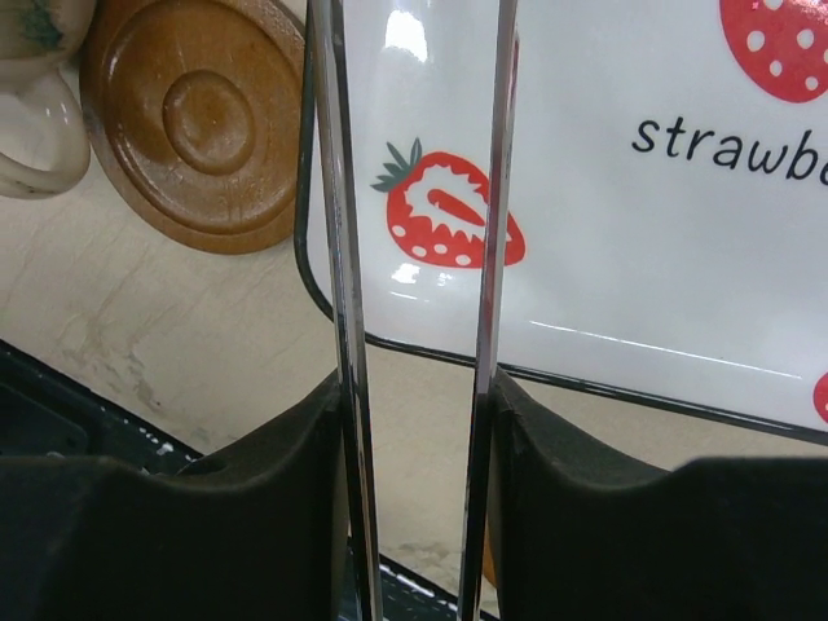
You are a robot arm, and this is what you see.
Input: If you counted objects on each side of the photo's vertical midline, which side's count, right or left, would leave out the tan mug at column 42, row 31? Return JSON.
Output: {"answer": "right"}
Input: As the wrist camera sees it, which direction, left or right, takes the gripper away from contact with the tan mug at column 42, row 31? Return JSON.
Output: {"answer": "right"}
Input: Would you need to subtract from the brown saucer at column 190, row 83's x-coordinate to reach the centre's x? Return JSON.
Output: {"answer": "no"}
